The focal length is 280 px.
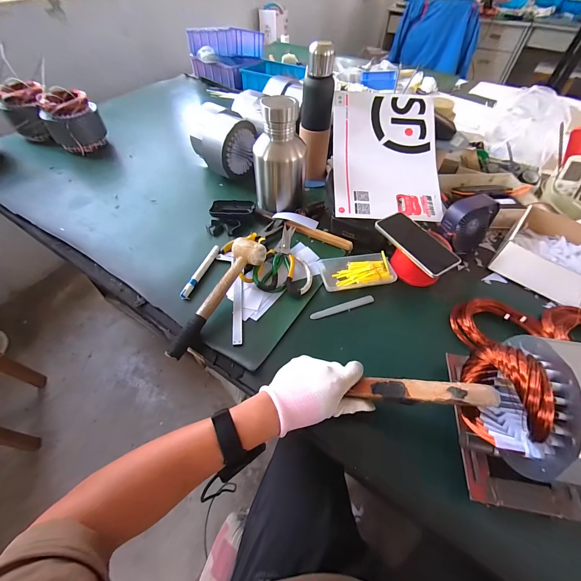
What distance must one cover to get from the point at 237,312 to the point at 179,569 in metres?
0.948

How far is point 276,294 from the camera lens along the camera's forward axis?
56.6 centimetres

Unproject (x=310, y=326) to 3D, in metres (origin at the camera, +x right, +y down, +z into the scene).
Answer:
(0.036, 0.067, 0.525)

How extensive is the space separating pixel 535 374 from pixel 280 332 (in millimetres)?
349

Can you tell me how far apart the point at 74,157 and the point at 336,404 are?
1114 millimetres

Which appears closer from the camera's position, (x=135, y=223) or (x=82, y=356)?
(x=135, y=223)

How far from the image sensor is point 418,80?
1.286m

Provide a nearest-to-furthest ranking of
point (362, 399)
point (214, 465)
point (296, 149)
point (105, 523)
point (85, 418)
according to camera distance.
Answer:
point (105, 523) < point (214, 465) < point (362, 399) < point (296, 149) < point (85, 418)

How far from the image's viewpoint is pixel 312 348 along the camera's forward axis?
0.498 metres

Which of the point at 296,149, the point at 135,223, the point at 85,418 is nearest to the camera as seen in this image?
the point at 296,149

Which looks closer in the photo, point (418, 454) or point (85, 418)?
point (418, 454)

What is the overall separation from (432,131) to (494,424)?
0.641 metres

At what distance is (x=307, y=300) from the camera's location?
1.833 ft

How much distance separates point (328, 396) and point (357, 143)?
1.904 feet

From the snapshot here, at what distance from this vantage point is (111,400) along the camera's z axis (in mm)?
1212

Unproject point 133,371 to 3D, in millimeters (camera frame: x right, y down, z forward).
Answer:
(-687, 355, 1242)

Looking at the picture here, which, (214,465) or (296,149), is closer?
(214,465)

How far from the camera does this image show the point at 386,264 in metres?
0.603

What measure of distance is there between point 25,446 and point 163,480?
1251 mm

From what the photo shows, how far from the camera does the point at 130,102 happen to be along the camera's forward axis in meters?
1.225

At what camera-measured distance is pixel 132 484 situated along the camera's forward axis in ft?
0.964

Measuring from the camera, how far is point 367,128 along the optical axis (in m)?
0.675

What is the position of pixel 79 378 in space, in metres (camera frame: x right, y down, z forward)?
(-0.939, 0.389, 1.258)
